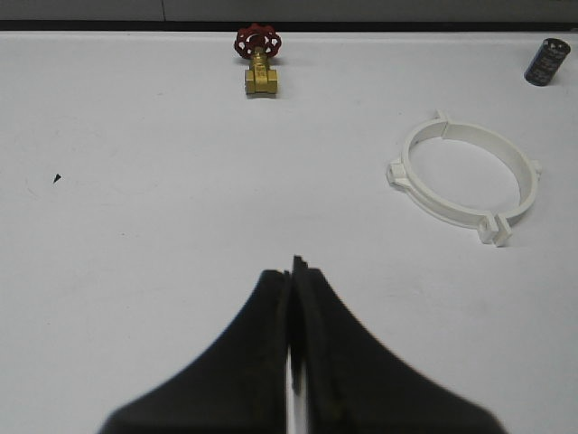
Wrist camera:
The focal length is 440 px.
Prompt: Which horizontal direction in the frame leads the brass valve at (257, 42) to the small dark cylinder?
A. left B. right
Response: B

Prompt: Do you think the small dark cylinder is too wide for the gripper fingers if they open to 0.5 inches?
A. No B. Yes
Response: B

